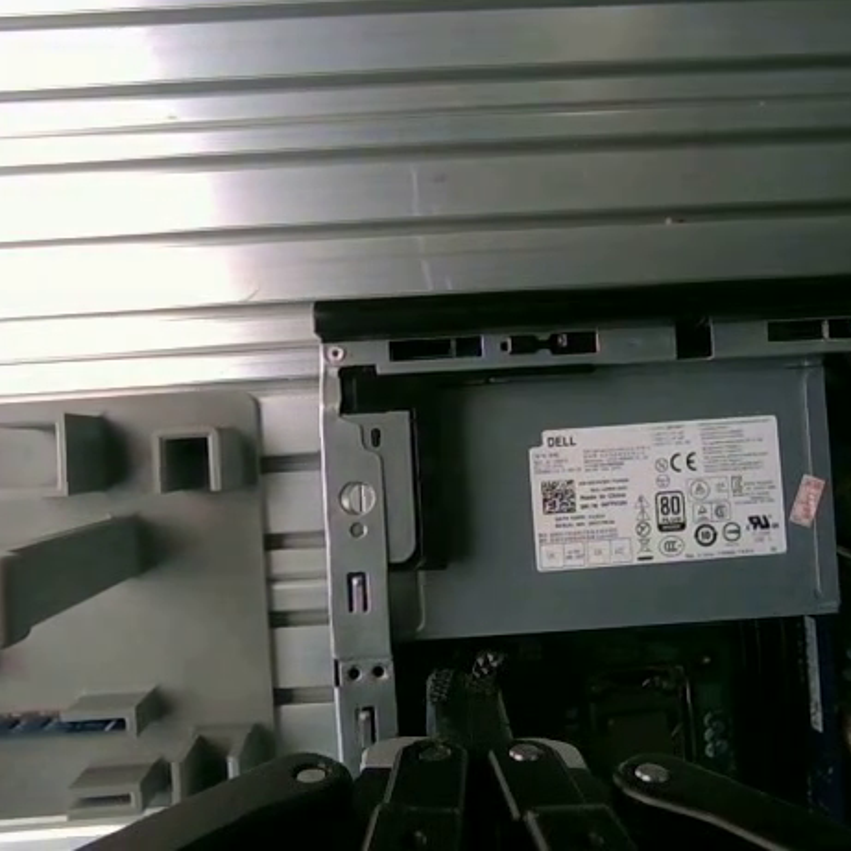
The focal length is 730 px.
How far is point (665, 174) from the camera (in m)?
0.384
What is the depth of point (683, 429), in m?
0.223
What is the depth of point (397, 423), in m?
0.209
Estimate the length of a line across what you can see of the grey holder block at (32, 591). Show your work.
Real size: about 2.9 cm
Edge pixels: (20, 545), (40, 622)
Size in pixels = sqrt((40 - 20)^2 + (622 - 545)^2) = 80 px
